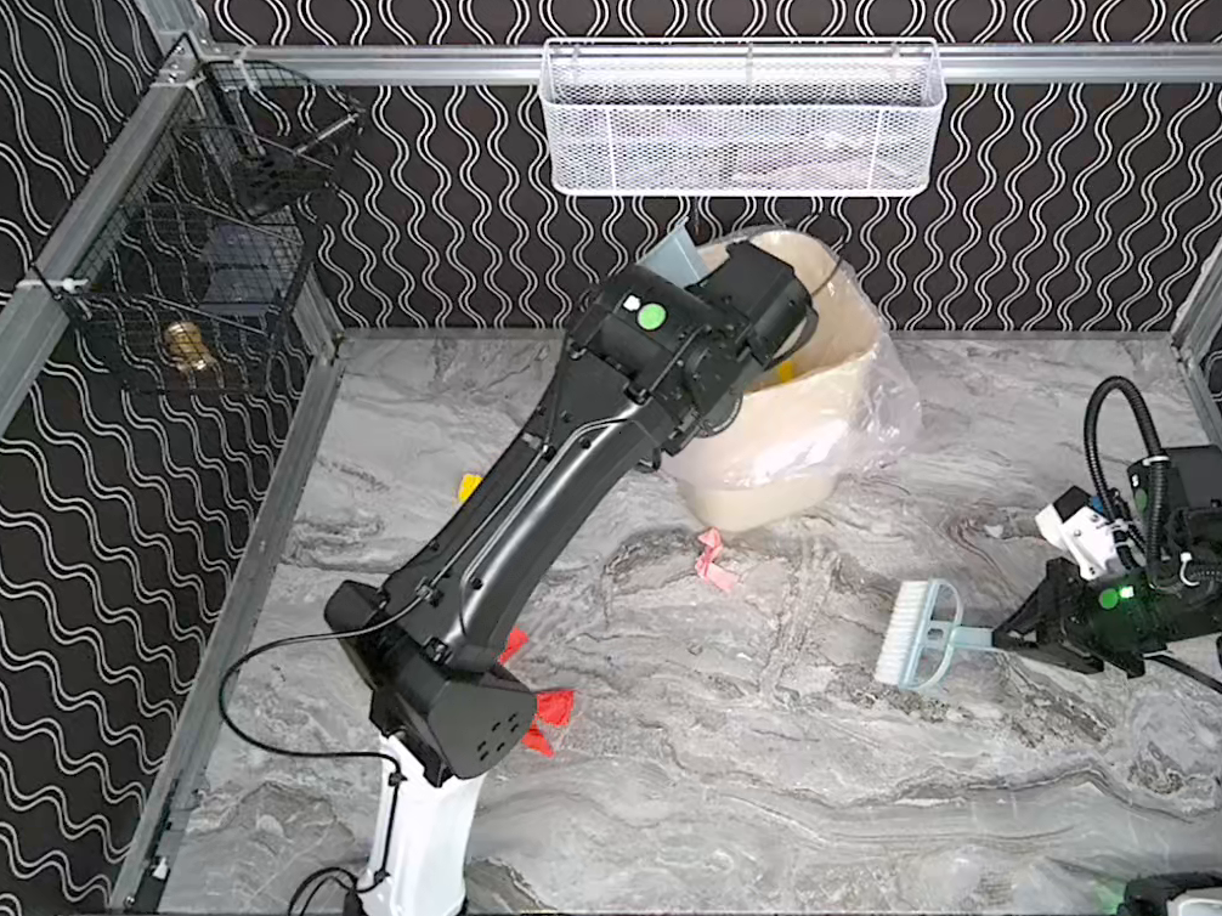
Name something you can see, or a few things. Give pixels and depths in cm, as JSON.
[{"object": "pink paper scrap near bin", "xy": [718, 576], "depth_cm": 98.5}, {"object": "brass object in basket", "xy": [186, 346], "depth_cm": 83.4}, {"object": "black wire side basket", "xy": [197, 271], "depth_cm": 94.3}]
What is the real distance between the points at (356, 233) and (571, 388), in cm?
78.1
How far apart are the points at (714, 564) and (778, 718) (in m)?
0.179
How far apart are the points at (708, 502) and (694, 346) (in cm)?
52.7
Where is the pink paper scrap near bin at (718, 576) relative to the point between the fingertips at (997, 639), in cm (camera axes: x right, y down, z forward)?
-23.6, -2.0, 21.4
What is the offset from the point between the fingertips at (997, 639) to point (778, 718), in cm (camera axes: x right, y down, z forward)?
-17.7, 10.8, 13.1
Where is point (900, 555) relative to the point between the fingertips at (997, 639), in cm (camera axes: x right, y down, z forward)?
-3.1, -3.7, 24.8
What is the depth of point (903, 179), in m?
0.921
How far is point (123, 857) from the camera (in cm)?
86.0
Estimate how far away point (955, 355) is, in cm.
120.7
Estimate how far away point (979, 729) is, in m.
0.896
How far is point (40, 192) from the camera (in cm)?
73.2
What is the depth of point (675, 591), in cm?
99.0
